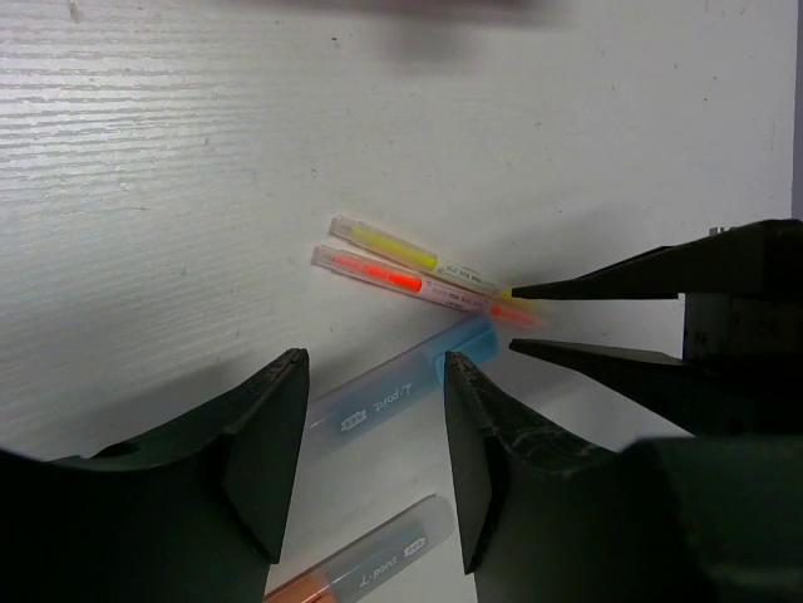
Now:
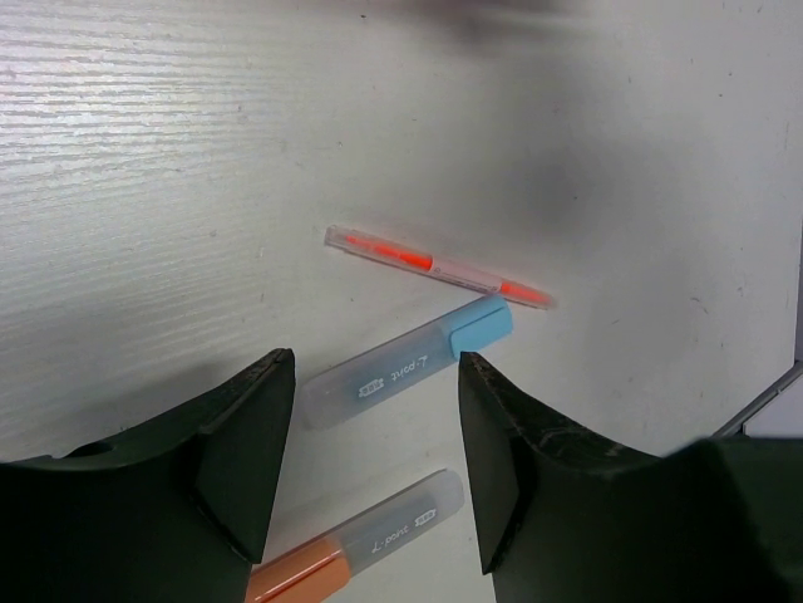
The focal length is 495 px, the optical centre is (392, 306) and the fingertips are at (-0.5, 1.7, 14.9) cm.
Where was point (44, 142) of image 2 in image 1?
out of view
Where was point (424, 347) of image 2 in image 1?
[408, 374]
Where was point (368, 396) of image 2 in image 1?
[351, 429]
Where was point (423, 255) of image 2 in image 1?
[411, 275]
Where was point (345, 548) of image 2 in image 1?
[332, 584]
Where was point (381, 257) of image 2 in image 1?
[370, 278]
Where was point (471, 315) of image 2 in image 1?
[455, 339]
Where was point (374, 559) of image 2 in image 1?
[362, 593]
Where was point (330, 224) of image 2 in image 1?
[316, 244]
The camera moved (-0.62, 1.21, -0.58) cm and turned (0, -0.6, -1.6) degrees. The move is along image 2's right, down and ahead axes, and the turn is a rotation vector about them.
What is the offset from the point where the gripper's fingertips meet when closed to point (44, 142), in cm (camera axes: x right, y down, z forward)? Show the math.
Same point in image 1: out of view, so can't triangulate
Depth by eye ≈ 15.0 cm
Right of the camera ≈ -10.7 cm
Down from the camera ≈ -5.0 cm
From the fingertips = (right, down, depth) − fingertips = (-10.7, -5.0, 15.0) − (-0.5, 1.7, 14.9) = (-10.2, -6.7, 0.1) cm
Between the fingers? no
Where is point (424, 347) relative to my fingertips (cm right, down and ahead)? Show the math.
Same point in image 1: (408, 374)
Lens distortion: small
With the camera's turn undone = (408, 374) rotated by (0, 0.6, 1.6) degrees = (411, 375)
Disparity in y = 375 − 347 = 28 px
Pixels from centre = 375 − 306 = 69 px
Depth = (focal length × move down − pixels from centre × move ahead) / disparity = (495 × 1.21 − 69 × (-0.58)) / 28 = (598.95 − (-40.02)) / 28 = 638.97 / 28 = 22.8 cm
Right of the camera = (x − centre x) × depth / focal length = (424 − 392) × 22.8 / 495 = 1.5 cm
Down from the camera = (y − centre y) × depth / focal length = (347 − 306) × 22.8 / 495 = 1.9 cm
From the fingertips = (right, down, depth) − fingertips = (1.5, 1.9, 22.8) − (-0.5, 1.7, 14.9) = (2.0, 0.2, 7.9) cm
Between the fingers? no
